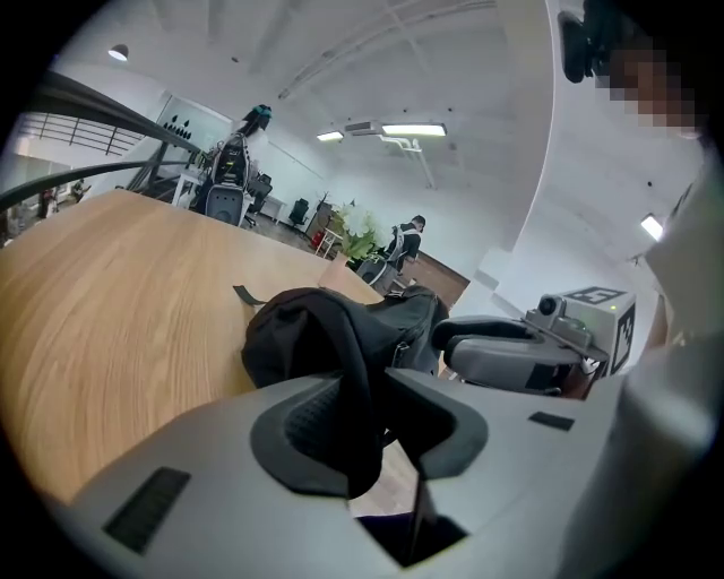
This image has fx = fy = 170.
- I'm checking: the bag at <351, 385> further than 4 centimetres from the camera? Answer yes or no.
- Yes.
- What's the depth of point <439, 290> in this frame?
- 303.8 centimetres.
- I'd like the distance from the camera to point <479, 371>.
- 8.2 centimetres.
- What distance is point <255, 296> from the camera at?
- 30.9 centimetres.
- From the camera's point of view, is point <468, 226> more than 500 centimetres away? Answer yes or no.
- No.
